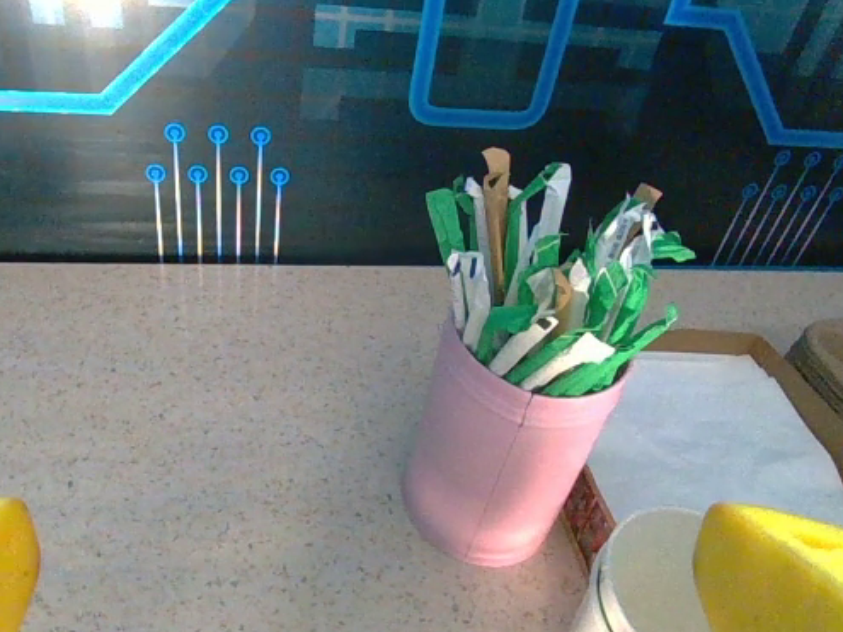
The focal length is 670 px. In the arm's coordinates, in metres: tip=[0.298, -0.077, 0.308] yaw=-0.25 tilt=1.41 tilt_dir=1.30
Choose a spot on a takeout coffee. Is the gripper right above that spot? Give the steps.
Takeout coffee: pixel (648, 619)
Going straight down, the gripper lands: below the picture
Gap right in the picture ≈ 0.147 m
Gap up in the picture ≈ 0.092 m
Picture right, in the arm's axes = (cos(yaw), sin(yaw)) = (cos(-0.25), sin(-0.25)) = (0.969, -0.247)
Picture up, in the arm's axes = (-sin(yaw), cos(yaw)) = (0.247, 0.969)
Move = gap right × picture right + gap up × picture up = 0.147 × (0.969, -0.247) + 0.092 × (0.247, 0.969) = (0.165, 0.053) m
Target = tip + move = (0.298, -0.077) + (0.165, 0.053) = (0.463, -0.024) m
Length of the move = √(0.165² + 0.053²) = 0.173 m
Lined up (within 0.02 m)? 0.173 ≥ 0.02, so no
